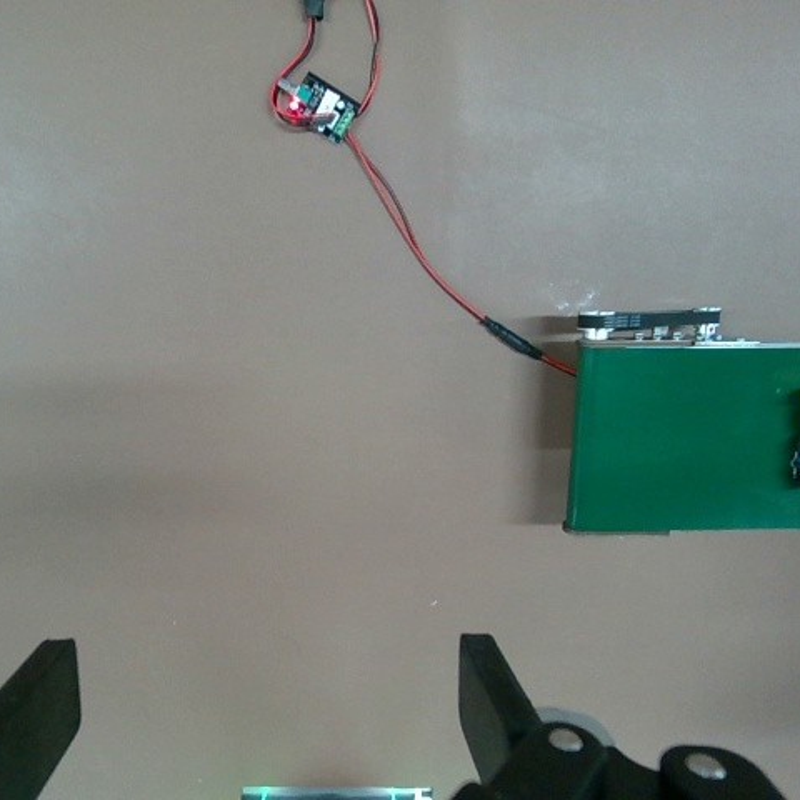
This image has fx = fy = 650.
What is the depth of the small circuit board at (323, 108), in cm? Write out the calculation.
Real span ≈ 4.8 cm
Edges: (297, 92), (349, 124)
Span in pixels = √((349 − 297)² + (124 − 92)²) = 61 px
Distance from the camera = focal length × real span ÷ span in pixels = 650 × 4.8 ÷ 61 = 51.1 cm
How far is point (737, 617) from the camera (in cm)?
61.1
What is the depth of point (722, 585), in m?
0.605
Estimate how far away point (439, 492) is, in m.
0.588
